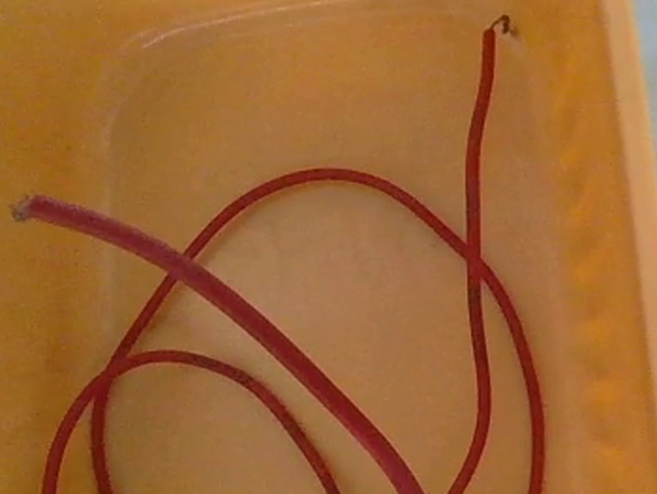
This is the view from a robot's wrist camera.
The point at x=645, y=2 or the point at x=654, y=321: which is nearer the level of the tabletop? the point at x=645, y=2
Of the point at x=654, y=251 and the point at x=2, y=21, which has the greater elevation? the point at x=654, y=251
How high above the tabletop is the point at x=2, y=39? about 0.042 m
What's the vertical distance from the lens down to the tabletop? about 0.200 m
